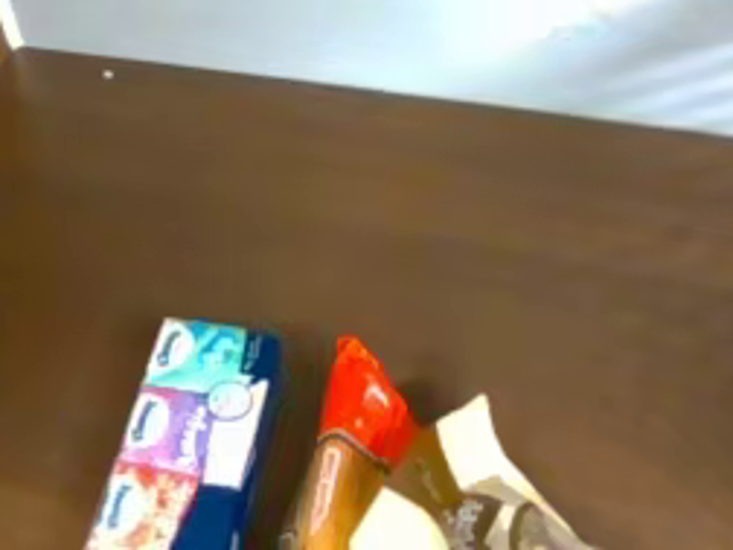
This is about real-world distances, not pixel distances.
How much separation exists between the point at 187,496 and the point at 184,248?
244 mm

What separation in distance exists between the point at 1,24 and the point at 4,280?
296mm

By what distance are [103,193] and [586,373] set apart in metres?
0.39

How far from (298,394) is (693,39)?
0.37 metres

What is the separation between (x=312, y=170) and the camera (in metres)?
0.75

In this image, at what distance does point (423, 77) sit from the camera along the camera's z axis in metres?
0.79

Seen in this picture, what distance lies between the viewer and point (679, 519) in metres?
0.55

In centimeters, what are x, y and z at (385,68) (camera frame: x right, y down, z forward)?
(1.1, -16.4, 79.3)

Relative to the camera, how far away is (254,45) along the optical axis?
808 millimetres

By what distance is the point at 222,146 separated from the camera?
76.8 cm

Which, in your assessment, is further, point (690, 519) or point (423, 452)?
point (690, 519)

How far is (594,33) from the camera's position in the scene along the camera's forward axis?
0.73 meters

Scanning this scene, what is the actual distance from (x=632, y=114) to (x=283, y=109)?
26.7 cm

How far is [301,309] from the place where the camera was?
65.3 cm

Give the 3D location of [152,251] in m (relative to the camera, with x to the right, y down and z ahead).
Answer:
(-0.159, -0.018, 0.692)

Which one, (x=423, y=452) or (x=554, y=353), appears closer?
(x=423, y=452)

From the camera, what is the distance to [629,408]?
1.958ft

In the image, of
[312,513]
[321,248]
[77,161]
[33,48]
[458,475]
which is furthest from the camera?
[33,48]

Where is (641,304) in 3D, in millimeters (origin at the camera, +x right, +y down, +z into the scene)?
(173, 21, 651)

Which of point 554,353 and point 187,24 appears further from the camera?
point 187,24

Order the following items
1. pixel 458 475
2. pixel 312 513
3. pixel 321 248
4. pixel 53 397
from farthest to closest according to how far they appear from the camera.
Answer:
pixel 321 248 → pixel 53 397 → pixel 458 475 → pixel 312 513

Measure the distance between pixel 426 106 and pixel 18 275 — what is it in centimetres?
34.9

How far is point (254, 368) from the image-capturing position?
55.3 cm
